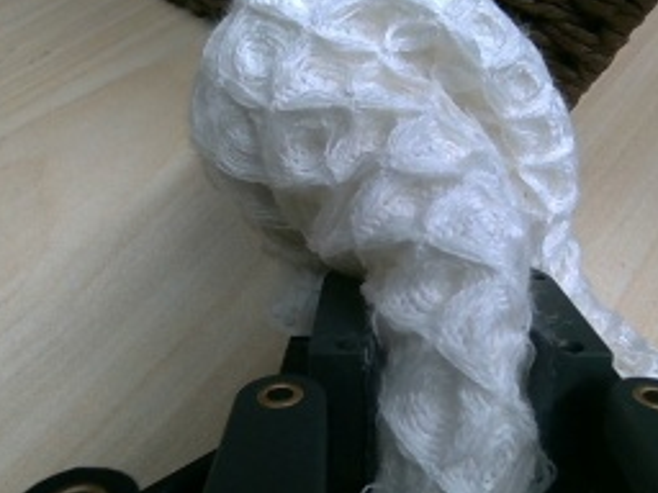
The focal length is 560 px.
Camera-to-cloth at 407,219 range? In camera coordinates, the cloth at 407,219 has a depth of 7.5 cm.
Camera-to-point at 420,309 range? In camera coordinates, the point at 420,309 has a depth of 7.3 cm.
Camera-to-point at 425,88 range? In camera coordinates, the point at 425,88 has a depth of 8.4 cm.
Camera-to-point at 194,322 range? In camera coordinates, the point at 194,322 has a depth of 14.3 cm.
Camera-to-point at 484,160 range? In camera coordinates, the point at 484,160 has a depth of 7.8 cm.
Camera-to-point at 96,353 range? In camera coordinates, the point at 96,353 has a depth of 13.7 cm.
